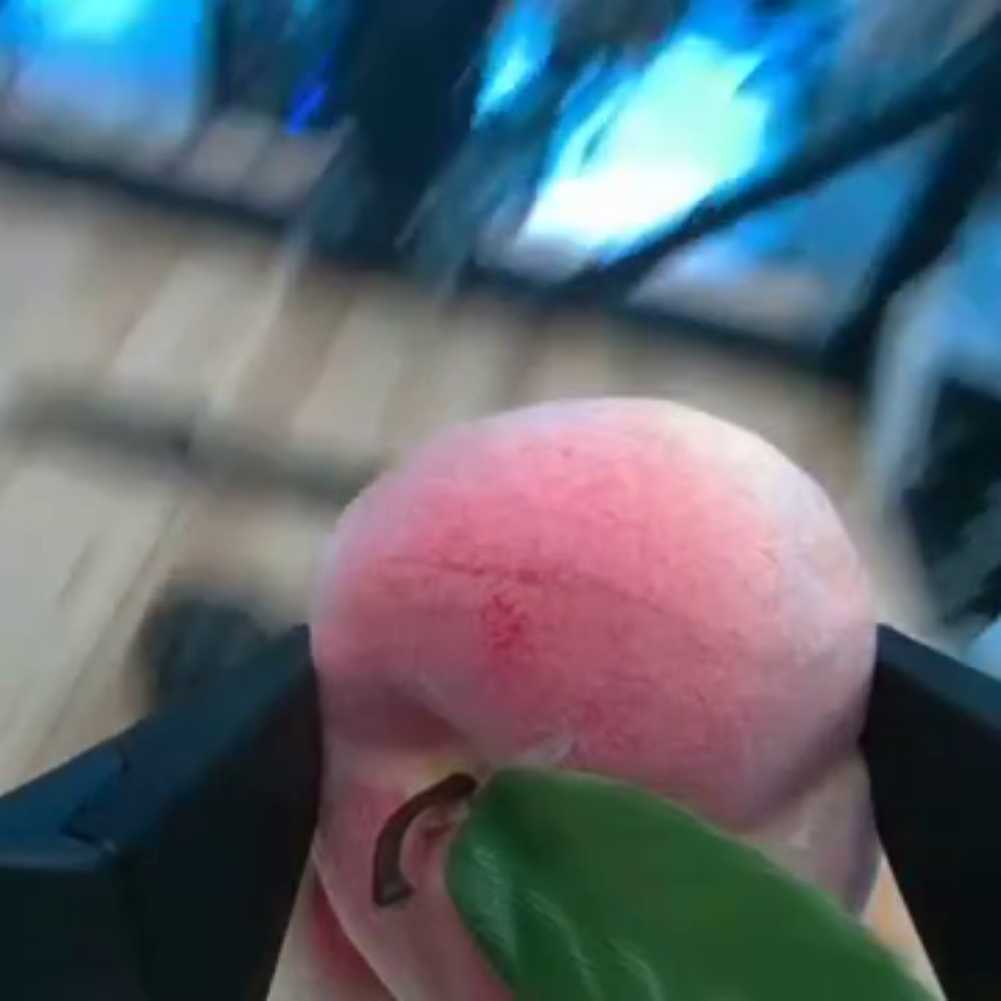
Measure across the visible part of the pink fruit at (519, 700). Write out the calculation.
Physical size ≈ 5.5 cm
Edges: (322, 705), (862, 693)
Size in pixels = √((862 - 322)² + (705 - 693)²) = 540 px
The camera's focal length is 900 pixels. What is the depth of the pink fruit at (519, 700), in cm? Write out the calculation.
Distance from the camera = focal length · physical size / size in pixels = 900 · 5.5 / 540 = 9.2 cm
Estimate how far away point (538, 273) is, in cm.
67.6
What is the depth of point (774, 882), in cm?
7.1
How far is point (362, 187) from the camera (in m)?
0.626
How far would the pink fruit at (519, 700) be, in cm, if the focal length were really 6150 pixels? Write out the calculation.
Distance from the camera = focal length · physical size / size in pixels = 6150 · 5.5 / 540 = 62.6 cm
